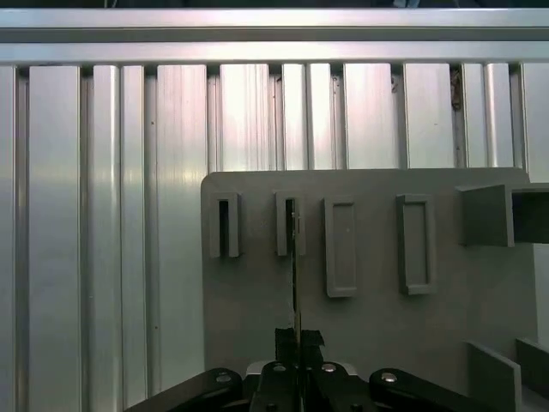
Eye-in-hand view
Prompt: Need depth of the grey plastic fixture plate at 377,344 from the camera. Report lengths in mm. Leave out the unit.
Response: 205

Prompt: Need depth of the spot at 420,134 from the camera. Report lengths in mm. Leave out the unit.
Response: 219

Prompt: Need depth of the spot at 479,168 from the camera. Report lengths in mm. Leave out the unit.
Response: 213

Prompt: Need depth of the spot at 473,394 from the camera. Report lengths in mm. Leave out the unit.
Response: 202

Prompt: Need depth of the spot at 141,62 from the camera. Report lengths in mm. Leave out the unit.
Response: 215

